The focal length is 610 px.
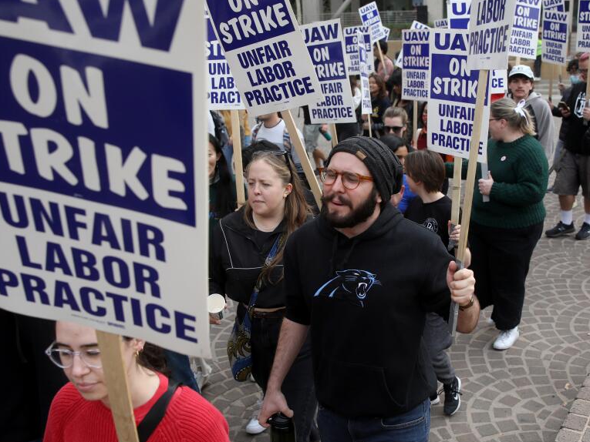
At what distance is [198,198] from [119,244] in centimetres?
25

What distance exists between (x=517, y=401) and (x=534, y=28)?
562 centimetres

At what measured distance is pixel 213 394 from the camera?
4.88 metres

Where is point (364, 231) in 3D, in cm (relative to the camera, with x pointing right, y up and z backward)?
(30, -4, -256)

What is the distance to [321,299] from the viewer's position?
258 cm

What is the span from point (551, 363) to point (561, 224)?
3.54 metres

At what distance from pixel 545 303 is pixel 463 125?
111 inches

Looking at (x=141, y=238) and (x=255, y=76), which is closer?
(x=141, y=238)

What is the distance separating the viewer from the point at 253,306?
3457 millimetres

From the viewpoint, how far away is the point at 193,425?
74.3 inches

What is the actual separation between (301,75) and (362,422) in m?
2.16

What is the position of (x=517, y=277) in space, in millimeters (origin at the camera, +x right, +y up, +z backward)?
(1890, -482, -5034)

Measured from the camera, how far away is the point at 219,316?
367 cm

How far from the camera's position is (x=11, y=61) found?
132 cm

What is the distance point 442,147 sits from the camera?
169 inches

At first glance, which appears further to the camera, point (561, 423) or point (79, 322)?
point (561, 423)

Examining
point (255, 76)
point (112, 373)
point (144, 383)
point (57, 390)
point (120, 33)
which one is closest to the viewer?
point (120, 33)

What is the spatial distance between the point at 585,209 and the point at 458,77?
4539mm

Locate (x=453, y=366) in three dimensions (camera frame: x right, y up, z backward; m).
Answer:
(1.36, -1.25, -5.09)

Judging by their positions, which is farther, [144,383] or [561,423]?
[561,423]

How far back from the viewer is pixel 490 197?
4875 millimetres

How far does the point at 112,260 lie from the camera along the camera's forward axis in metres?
1.50

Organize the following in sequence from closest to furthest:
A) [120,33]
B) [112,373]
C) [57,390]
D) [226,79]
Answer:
[120,33] → [112,373] → [57,390] → [226,79]
